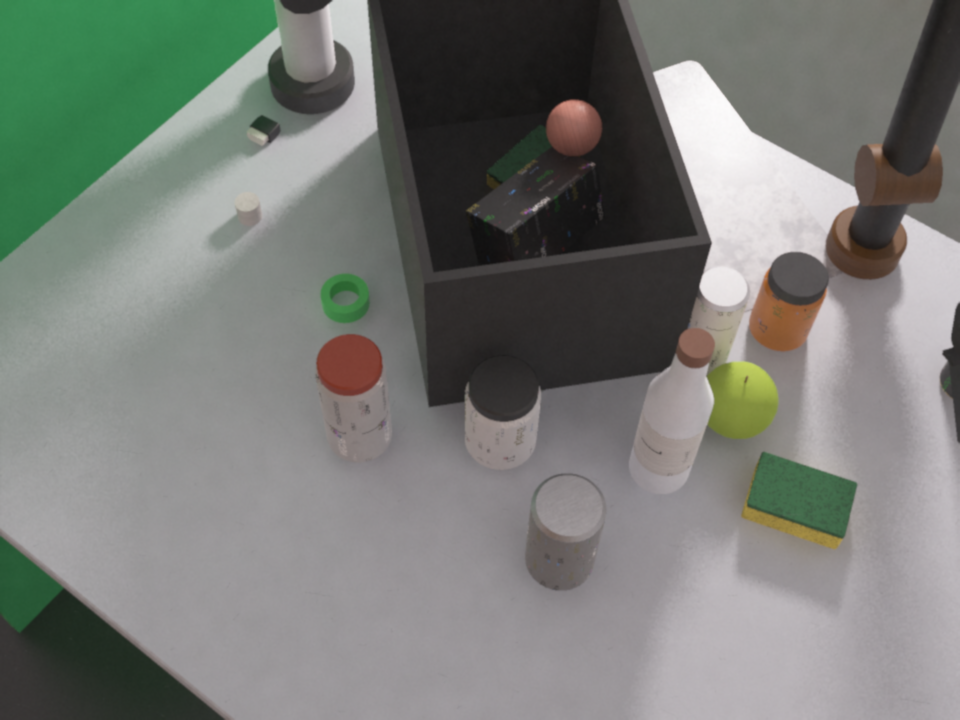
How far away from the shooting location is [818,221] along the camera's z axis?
1.41 meters

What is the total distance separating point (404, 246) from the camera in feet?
4.20

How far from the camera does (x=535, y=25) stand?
135.8 centimetres

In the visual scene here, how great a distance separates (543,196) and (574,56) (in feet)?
0.78

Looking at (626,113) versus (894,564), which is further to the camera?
(626,113)

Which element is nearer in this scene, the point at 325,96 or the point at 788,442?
the point at 788,442

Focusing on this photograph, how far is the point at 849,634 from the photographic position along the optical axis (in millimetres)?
1154

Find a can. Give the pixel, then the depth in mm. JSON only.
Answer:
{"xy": [564, 531], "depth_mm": 1071}

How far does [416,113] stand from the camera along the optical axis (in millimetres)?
1441

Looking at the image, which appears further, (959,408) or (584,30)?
(584,30)

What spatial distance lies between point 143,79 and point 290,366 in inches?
18.52

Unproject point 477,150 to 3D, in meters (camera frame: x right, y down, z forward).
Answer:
(-0.003, -0.243, 1.447)

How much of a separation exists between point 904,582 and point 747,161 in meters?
0.52

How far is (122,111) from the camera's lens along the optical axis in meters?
1.53

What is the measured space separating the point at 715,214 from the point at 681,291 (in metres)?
0.27

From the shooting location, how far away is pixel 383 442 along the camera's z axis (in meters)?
1.22

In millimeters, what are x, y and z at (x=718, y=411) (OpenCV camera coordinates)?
(232, 50, 1214)

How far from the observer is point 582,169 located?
1277mm

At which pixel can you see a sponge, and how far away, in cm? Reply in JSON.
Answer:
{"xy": [799, 500], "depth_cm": 118.9}
